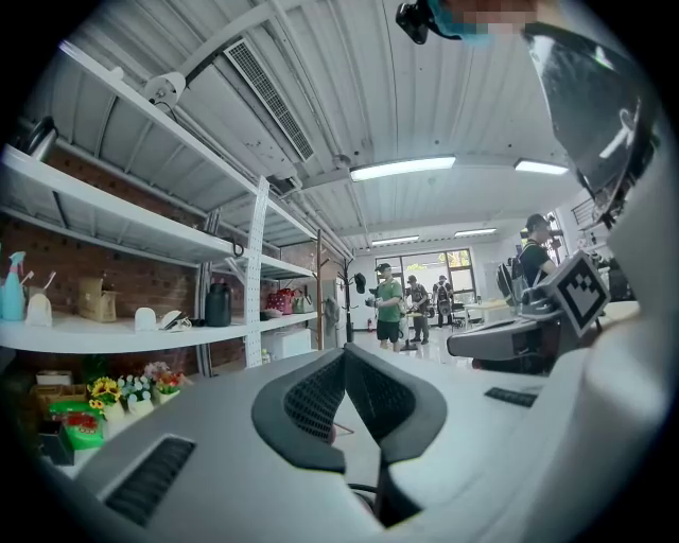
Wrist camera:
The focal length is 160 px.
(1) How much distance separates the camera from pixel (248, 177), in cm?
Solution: Looks like 141.3 cm.
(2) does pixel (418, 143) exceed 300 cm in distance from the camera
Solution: No.
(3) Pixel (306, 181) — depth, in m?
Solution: About 2.052 m from the camera.
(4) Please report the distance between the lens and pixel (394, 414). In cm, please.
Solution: 6.2 cm or so.
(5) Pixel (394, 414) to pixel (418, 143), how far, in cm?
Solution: It comes to 235.3 cm.
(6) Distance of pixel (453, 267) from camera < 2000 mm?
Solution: No.
